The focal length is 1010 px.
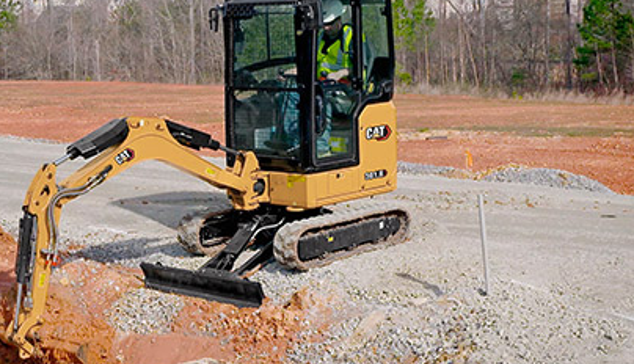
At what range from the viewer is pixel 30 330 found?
9.19m

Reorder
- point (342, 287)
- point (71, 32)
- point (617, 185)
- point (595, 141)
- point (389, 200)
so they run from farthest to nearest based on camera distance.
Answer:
point (71, 32) → point (595, 141) → point (617, 185) → point (389, 200) → point (342, 287)

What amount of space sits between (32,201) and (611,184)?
13063mm

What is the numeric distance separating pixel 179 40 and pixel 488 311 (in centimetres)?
6117

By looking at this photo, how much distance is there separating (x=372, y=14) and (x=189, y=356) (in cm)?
429

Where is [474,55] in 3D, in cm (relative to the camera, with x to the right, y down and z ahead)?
(941, -757, 6261)

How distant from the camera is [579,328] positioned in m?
9.67

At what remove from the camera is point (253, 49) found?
37.4 feet

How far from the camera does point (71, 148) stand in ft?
29.7

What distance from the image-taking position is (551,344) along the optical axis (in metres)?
9.35

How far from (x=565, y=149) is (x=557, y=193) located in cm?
701

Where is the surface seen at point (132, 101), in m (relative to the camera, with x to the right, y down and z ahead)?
(-8.15, -3.58, 44.52)

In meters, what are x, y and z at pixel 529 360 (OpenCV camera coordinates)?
(1.86, 1.57, 9.05)

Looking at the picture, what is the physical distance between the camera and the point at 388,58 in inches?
461

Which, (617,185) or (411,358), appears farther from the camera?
(617,185)

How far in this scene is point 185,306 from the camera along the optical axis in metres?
11.0

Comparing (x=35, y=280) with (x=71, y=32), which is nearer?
(x=35, y=280)

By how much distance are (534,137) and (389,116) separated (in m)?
15.3

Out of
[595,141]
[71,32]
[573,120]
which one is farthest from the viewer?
[71,32]

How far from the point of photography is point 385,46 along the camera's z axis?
38.4 ft

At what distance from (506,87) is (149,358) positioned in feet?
152

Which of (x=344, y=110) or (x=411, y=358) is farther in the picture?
(x=344, y=110)

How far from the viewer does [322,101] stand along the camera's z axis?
11238mm
